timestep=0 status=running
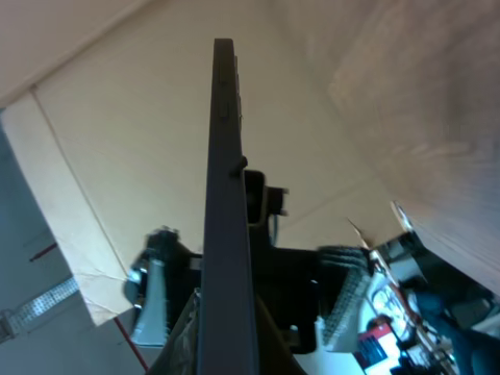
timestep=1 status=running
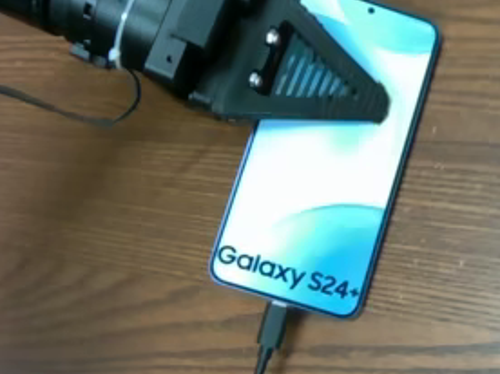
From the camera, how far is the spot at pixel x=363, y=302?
28.5 cm
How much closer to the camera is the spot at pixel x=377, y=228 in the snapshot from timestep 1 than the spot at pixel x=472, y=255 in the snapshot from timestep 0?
22.8 cm
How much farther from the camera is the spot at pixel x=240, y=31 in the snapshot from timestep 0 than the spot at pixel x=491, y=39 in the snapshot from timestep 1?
51.2 cm
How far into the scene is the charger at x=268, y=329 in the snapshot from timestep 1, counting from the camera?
29.5 cm
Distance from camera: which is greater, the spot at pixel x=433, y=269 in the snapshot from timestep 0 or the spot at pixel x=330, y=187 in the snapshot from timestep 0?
the spot at pixel x=433, y=269 in the snapshot from timestep 0
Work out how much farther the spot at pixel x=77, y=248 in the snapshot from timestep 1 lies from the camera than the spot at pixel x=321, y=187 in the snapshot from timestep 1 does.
10.1 cm
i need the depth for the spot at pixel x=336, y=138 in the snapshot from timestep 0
80.6 cm
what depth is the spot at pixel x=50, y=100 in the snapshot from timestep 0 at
83.7 cm
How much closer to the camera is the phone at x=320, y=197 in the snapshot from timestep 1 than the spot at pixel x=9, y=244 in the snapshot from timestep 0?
216.6 cm
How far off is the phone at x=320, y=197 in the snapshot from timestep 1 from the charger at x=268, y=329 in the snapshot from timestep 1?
7.1 cm
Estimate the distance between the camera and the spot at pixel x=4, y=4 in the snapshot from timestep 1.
29.3 cm
